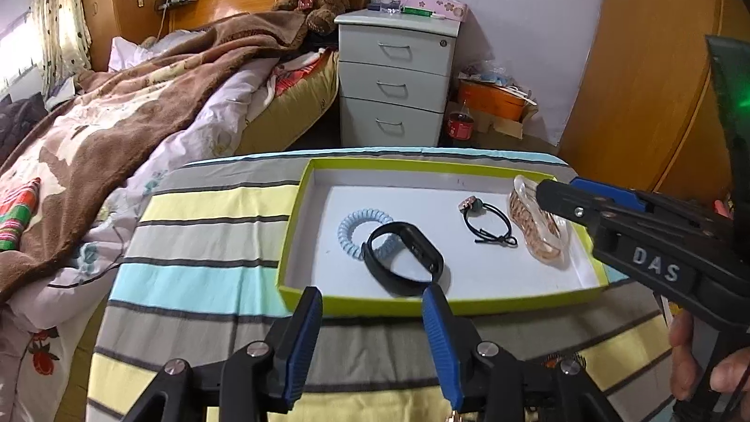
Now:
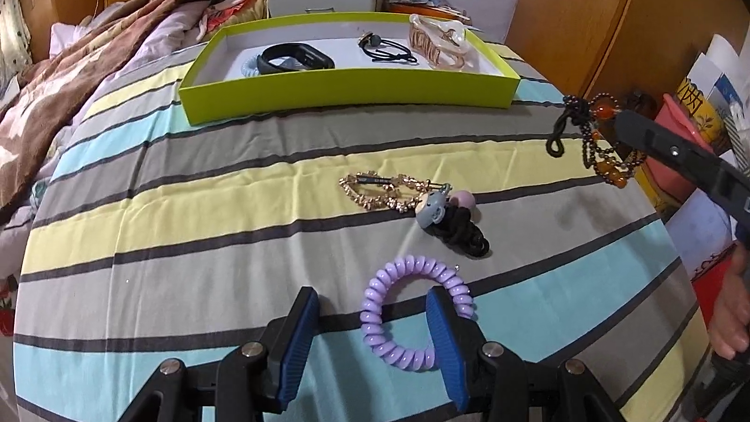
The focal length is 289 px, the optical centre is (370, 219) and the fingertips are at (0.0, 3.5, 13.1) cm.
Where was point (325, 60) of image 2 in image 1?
[435, 257]
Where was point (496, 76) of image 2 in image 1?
[593, 288]
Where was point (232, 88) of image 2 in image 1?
[343, 301]
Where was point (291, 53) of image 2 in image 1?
[395, 230]
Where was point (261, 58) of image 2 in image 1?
[368, 247]
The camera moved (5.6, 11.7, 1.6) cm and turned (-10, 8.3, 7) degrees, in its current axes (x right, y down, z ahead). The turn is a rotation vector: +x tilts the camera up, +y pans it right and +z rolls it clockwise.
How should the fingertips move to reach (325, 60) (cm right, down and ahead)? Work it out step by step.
Same point in image 1: (435, 257)
Lens distortion: too large to triangulate
Depth ~ 20.9 cm
Right of the camera ~ -3.7 cm
Down from the camera ~ -13.0 cm
Offset = (right, down, depth) - fingertips = (-3.7, -13.0, 20.9) - (0.0, 3.5, 13.1) = (-3.7, -16.5, 7.8) cm
Between the fingers? no
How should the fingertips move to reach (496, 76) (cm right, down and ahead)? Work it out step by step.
Same point in image 1: (593, 288)
Lens distortion: too large to triangulate
Depth ~ 19.7 cm
Right of the camera ~ 10.1 cm
Down from the camera ~ -11.5 cm
Offset = (right, down, depth) - fingertips = (10.1, -11.5, 19.7) - (0.0, 3.5, 13.1) = (10.1, -15.0, 6.6) cm
Between the fingers? no
